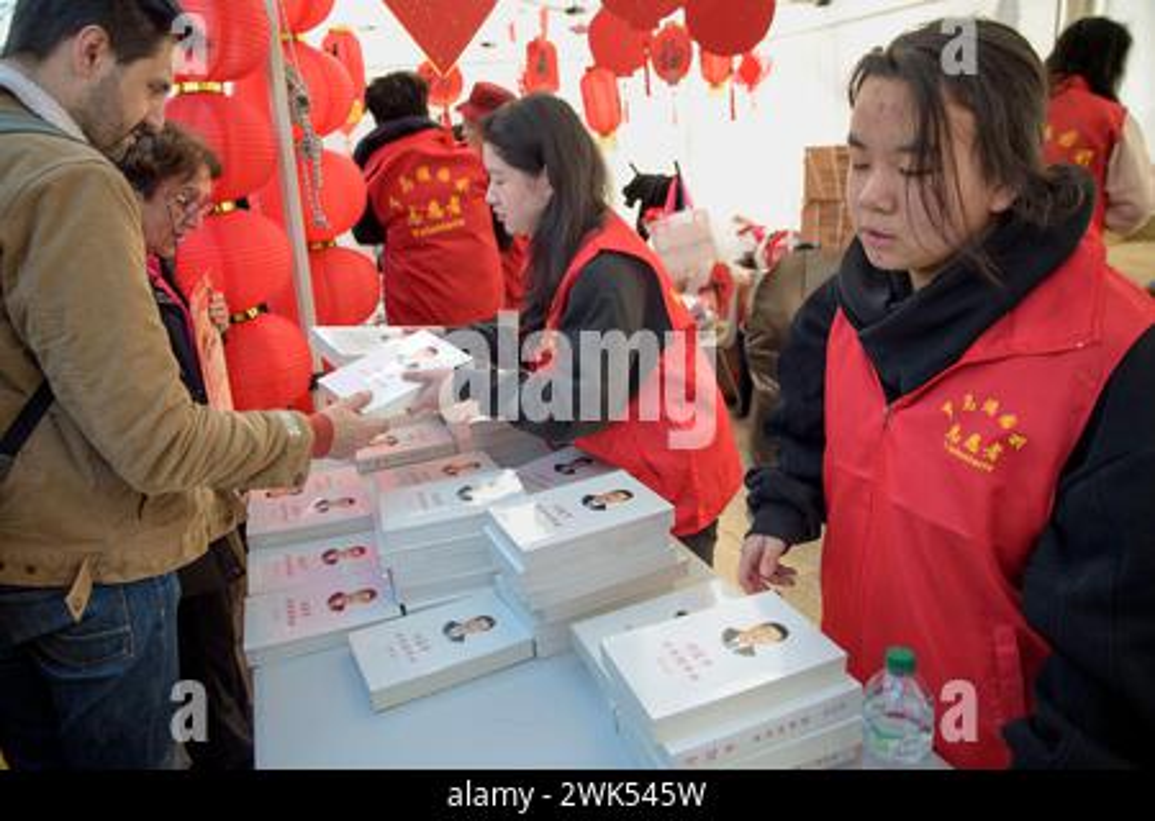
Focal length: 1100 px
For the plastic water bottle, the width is 2.8 in.
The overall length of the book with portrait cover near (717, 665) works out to 9.2 in.
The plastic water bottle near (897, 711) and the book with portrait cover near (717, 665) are 7.6 in apart.
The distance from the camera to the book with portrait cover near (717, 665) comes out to 44.3 in.
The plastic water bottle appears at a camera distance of 44.5 in.
